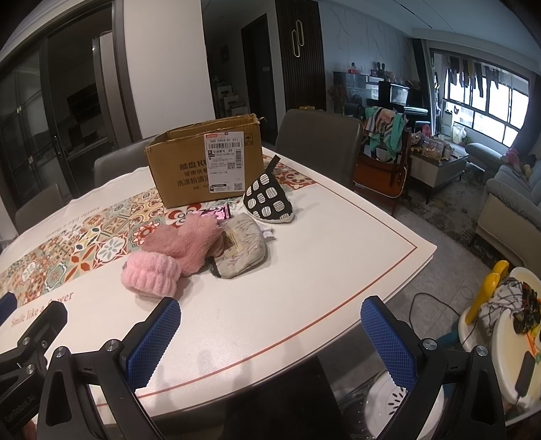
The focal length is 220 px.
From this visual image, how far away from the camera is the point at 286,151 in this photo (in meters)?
0.737

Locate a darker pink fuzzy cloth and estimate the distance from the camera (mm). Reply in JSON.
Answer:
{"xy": [186, 240], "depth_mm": 303}

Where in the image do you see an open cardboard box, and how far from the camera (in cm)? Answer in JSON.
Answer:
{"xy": [203, 167], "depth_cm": 40.5}

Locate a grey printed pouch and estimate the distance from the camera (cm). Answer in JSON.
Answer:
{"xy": [241, 243], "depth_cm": 30.6}

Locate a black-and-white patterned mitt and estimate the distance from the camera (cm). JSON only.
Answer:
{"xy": [269, 199], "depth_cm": 35.4}

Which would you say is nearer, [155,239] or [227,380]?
[227,380]

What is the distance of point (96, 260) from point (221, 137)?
34.9cm

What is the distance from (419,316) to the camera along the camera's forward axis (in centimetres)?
84.0

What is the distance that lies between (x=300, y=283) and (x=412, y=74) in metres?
5.153

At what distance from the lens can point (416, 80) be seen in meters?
3.081

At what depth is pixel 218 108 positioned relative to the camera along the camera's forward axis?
359.7 cm

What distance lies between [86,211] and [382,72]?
164.86 inches

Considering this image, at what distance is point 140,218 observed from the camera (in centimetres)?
43.5

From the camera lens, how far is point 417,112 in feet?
9.623

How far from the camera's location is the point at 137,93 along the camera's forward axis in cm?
115.6

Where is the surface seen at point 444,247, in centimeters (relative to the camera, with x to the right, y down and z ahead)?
(123.6, 17.3, 118.5)

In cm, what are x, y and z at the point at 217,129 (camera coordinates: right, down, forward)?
(-13.0, -22.3, 49.1)

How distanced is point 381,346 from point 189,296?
0.243 meters

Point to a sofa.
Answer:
(515, 202)

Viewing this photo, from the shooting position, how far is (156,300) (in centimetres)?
25.5

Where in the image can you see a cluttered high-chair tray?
(508, 327)

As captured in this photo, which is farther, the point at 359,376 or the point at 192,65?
the point at 192,65

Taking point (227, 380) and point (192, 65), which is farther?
point (192, 65)
